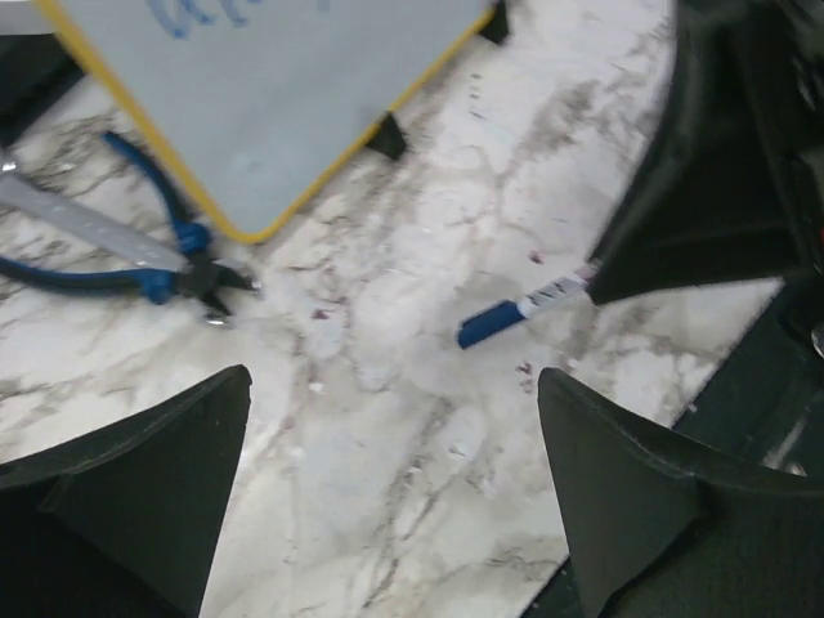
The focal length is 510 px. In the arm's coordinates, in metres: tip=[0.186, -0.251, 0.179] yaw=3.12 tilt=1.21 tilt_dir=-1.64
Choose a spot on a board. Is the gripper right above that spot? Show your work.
Board: pixel (252, 97)
Spot straight below the gripper: (372, 436)
Error right in the image ≈ -0.069 m
Error up in the image ≈ 0.161 m
Image right, in the arm's axes = (cos(yaw), sin(yaw)) = (cos(3.12), sin(3.12)) = (-1.000, 0.022)
Image up, in the arm's axes = (-sin(yaw), cos(yaw)) = (-0.022, -1.000)
Move = error right × image right + error up × image up = -0.069 × (-1.000, 0.022) + 0.161 × (-0.022, -1.000) = (0.065, -0.163) m
New position = tip + move = (0.186, -0.251) + (0.065, -0.163) = (0.251, -0.414) m
Length of the move = √(0.065² + (-0.163)²) = 0.175 m
Lined up (within 0.02 m)? 0.175 ≥ 0.02, so no
